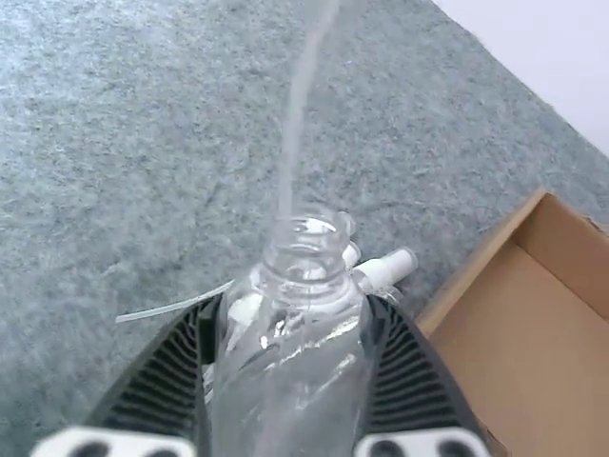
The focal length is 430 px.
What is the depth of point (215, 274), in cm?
25.3
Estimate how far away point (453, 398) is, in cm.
8.8
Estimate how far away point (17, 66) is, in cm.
29.9
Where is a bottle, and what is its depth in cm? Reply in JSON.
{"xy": [292, 368], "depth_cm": 12.4}
